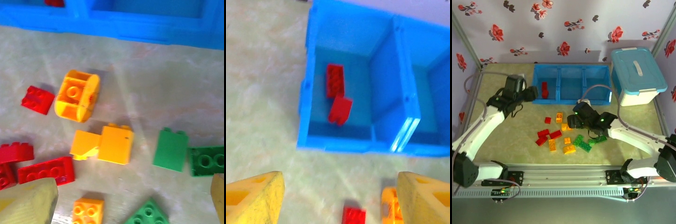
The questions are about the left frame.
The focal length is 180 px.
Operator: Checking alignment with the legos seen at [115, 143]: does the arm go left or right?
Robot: Left
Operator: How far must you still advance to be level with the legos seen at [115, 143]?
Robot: 4.0 in
